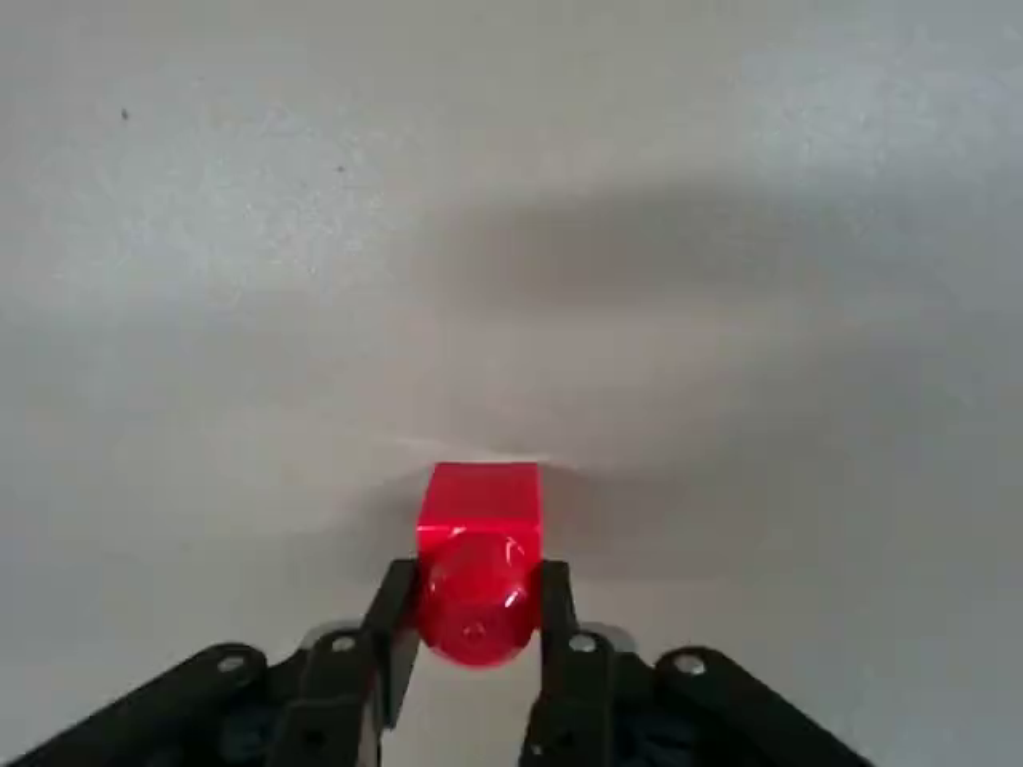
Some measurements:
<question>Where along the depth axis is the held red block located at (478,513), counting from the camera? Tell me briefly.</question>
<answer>0.148 meters, roughly.</answer>
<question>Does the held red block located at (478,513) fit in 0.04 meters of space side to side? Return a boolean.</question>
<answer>true</answer>
